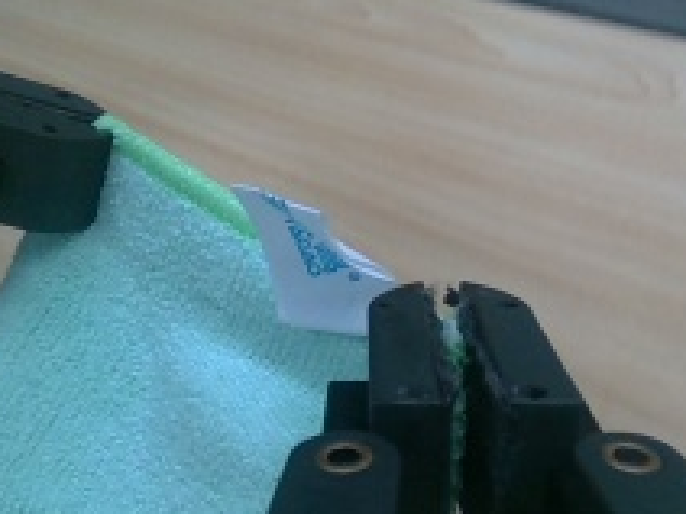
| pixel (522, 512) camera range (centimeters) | 7.3 |
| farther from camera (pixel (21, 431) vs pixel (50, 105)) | pixel (50, 105) |
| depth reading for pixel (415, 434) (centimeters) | 7.2 |
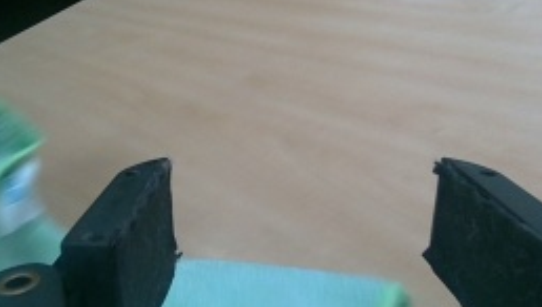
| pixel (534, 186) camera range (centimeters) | 23.8 |
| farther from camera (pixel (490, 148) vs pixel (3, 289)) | pixel (490, 148) |
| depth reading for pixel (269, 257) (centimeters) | 23.0 |
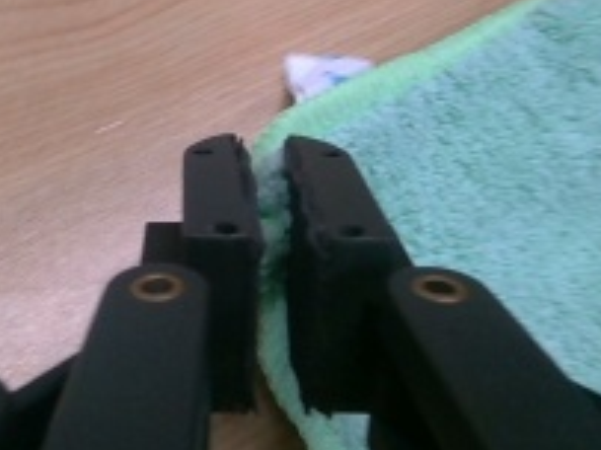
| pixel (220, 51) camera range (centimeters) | 13.6 |
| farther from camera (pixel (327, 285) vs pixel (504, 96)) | pixel (504, 96) |
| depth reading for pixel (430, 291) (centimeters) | 7.9 |
